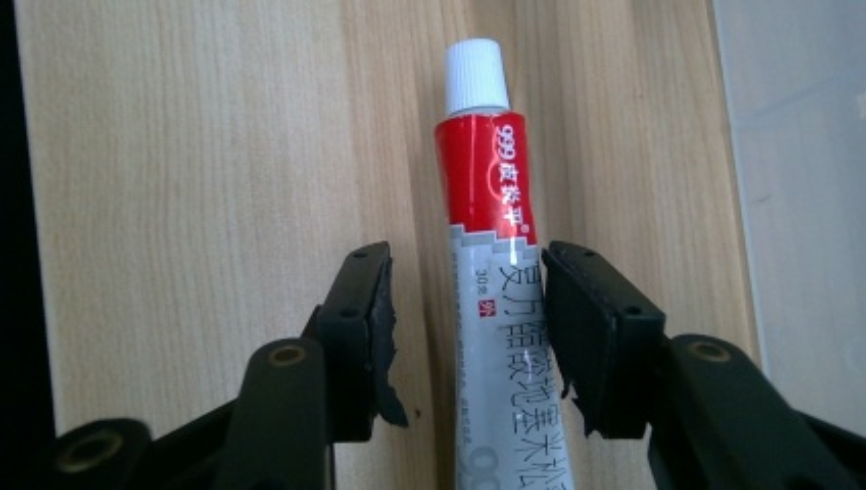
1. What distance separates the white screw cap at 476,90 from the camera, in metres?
Maybe 0.099m.
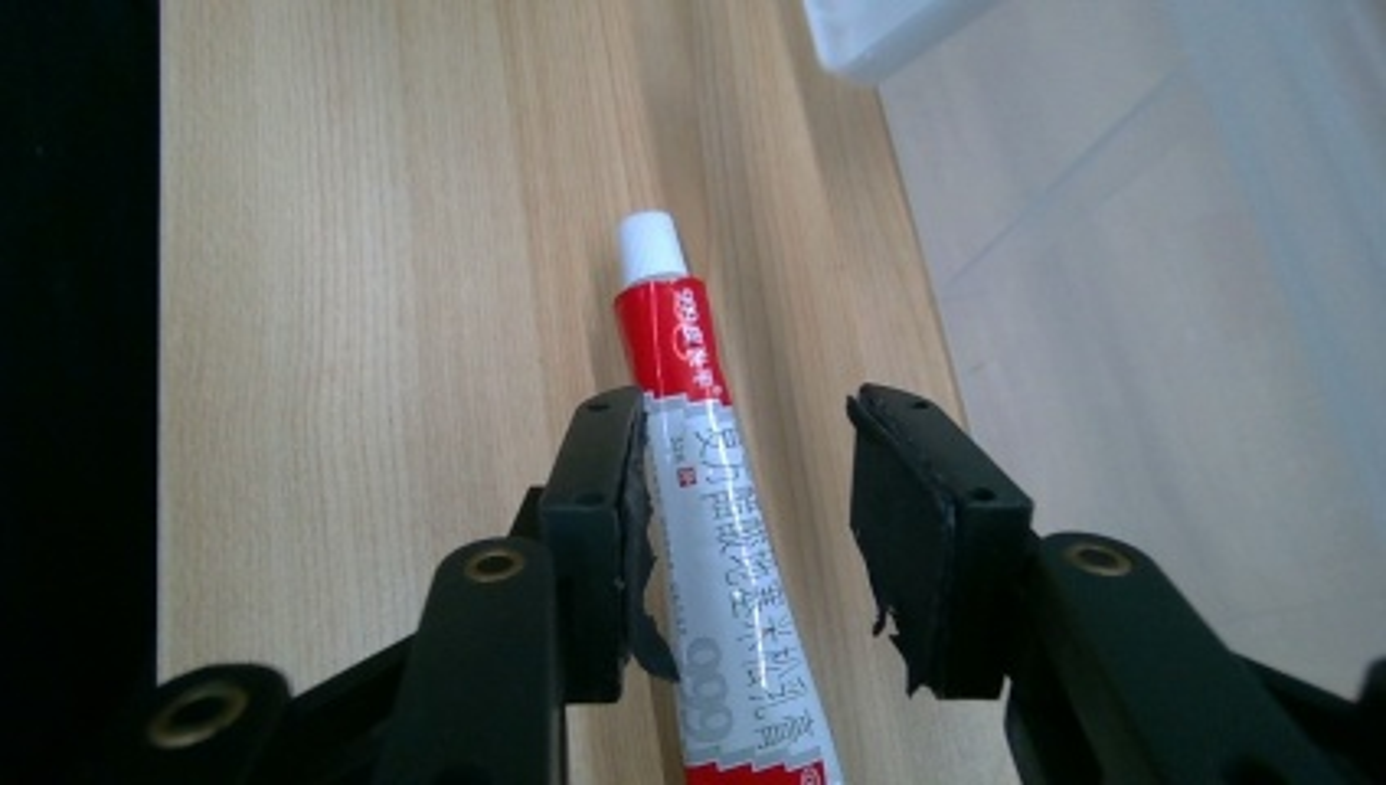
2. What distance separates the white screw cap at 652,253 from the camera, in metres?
Maybe 0.157m.
